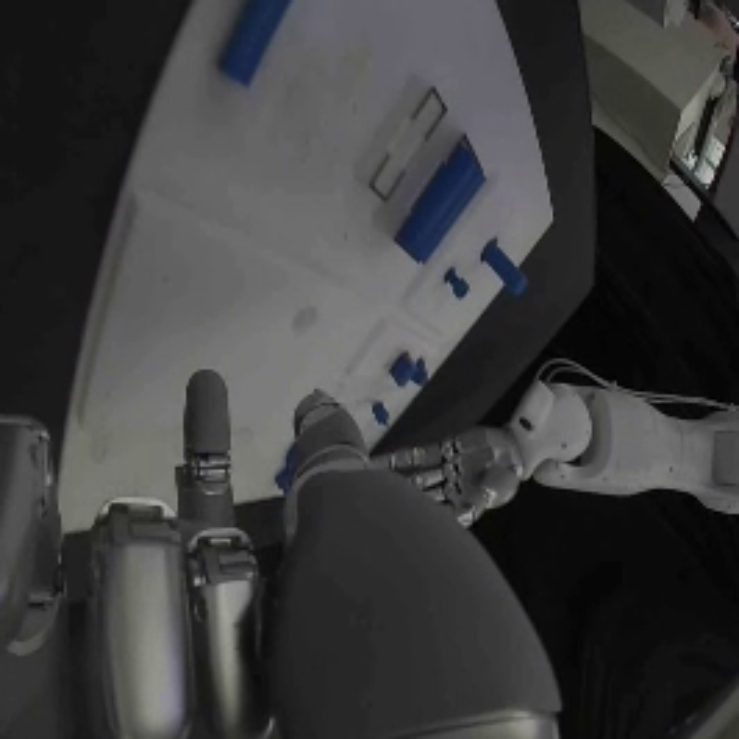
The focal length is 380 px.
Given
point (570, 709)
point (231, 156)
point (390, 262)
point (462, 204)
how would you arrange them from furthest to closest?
point (570, 709), point (390, 262), point (462, 204), point (231, 156)

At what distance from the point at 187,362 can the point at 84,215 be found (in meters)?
0.087

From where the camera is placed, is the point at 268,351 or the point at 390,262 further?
the point at 390,262

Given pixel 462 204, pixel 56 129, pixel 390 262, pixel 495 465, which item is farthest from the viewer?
pixel 495 465

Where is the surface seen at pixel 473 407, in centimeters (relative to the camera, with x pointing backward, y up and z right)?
(-68.8, -4.9, 19.2)

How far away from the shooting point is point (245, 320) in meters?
0.203

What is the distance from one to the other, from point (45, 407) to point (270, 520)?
0.335m

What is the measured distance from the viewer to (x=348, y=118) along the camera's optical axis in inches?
7.25

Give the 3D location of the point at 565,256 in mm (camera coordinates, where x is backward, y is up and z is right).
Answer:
(-514, 137, 280)

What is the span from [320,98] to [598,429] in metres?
0.459

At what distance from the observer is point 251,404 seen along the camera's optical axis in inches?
10.10

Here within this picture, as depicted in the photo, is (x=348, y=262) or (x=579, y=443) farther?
(x=579, y=443)

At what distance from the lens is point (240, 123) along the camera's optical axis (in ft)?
0.489

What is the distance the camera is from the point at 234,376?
22.5cm

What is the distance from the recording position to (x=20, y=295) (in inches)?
4.58

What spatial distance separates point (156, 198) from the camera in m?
0.141

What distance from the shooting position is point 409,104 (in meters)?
0.201

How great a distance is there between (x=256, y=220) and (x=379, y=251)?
0.324 ft

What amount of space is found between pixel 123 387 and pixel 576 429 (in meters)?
0.480

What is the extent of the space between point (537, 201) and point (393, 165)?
0.727ft

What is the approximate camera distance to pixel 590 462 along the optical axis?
1.502 ft

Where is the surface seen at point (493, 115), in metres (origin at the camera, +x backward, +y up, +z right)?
(-0.247, 0.143, 0.090)

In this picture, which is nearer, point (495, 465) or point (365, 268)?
point (365, 268)
